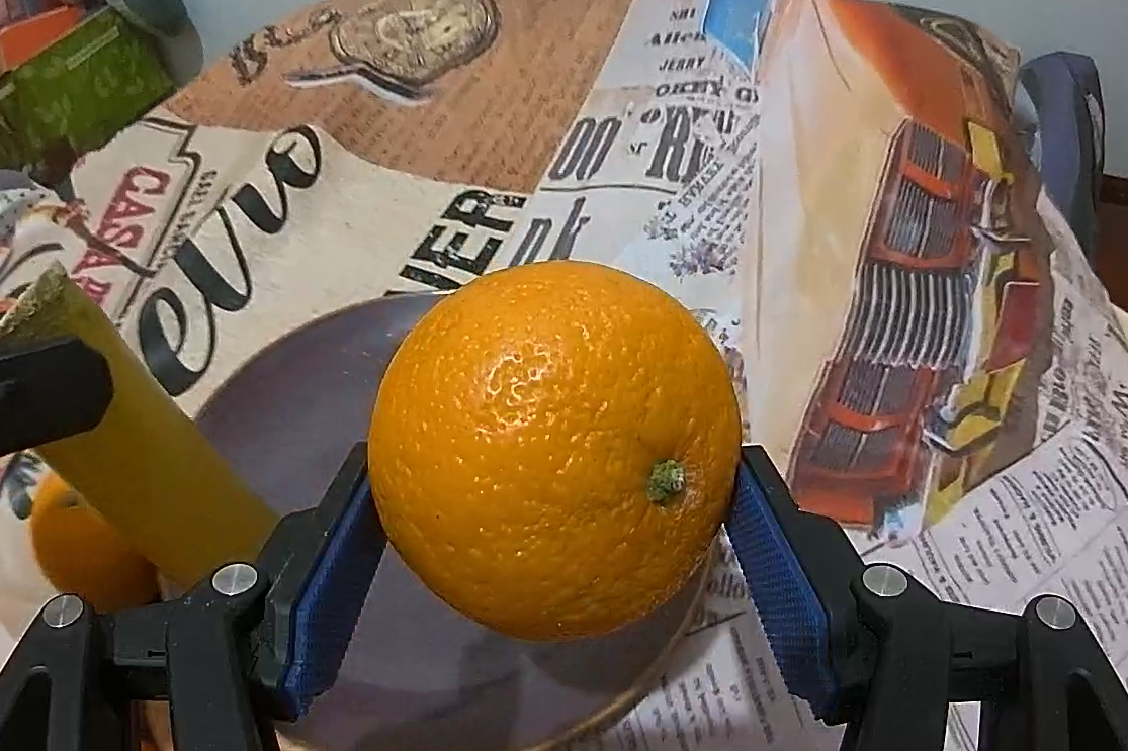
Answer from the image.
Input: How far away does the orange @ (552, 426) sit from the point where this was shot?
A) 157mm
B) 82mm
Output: B) 82mm
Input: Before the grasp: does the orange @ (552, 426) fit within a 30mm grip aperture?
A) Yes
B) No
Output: B) No
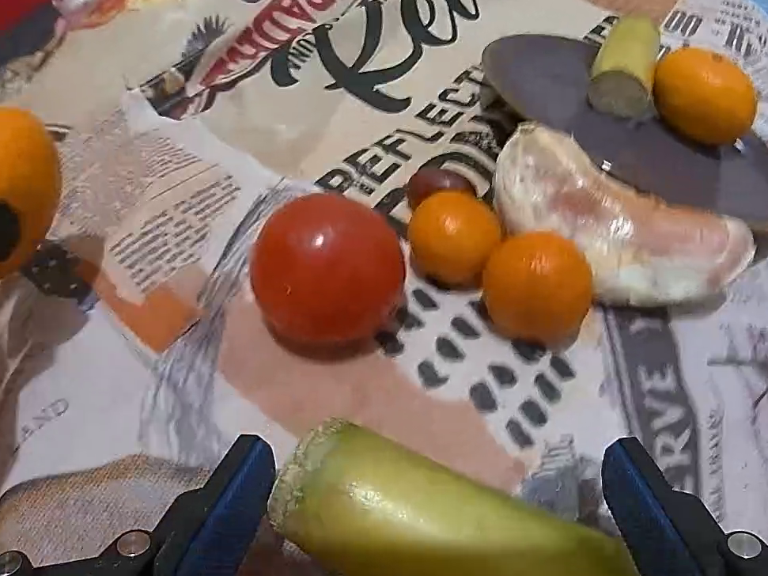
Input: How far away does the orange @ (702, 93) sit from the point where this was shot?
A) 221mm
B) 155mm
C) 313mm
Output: A) 221mm
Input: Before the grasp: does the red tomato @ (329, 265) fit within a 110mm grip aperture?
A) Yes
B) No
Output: A) Yes
